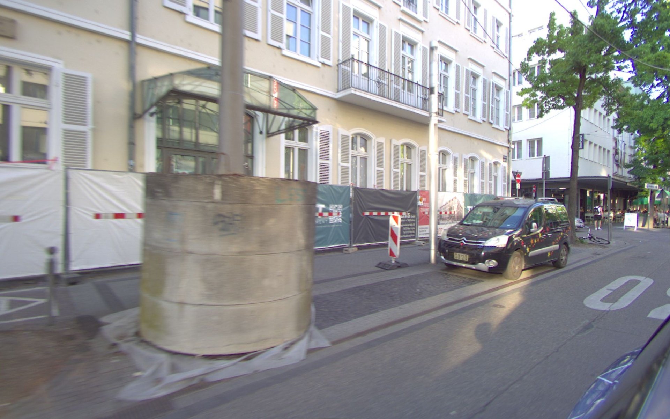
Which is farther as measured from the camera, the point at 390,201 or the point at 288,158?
the point at 390,201

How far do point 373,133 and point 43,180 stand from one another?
9.45 m

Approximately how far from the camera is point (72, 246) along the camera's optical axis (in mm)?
6286

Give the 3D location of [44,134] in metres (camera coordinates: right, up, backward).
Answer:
(-5.57, 1.33, -6.75)

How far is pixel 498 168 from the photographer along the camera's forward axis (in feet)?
64.1

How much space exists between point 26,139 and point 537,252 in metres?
10.9

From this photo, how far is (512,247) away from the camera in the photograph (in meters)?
7.44

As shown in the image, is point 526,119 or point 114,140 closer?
point 114,140

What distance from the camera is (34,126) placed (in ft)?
21.8

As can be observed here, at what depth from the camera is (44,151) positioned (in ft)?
22.2

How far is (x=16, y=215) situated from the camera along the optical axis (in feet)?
18.6

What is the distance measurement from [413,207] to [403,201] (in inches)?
25.1

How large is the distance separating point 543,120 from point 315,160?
26.7 metres

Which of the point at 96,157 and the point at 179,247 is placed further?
the point at 96,157

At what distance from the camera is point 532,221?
7.99 metres

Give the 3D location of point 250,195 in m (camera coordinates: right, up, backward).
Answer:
(-0.83, 0.10, -3.61)

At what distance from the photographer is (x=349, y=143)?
11633mm

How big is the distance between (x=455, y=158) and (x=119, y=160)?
44.5 ft

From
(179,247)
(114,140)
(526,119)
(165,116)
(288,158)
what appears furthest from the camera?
(526,119)

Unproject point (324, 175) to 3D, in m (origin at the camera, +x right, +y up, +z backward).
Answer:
(-0.21, 0.92, -10.89)

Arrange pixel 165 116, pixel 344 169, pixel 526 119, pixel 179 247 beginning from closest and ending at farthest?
pixel 179 247, pixel 165 116, pixel 344 169, pixel 526 119

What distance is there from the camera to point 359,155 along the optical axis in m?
12.3

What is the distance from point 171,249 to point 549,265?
958 cm
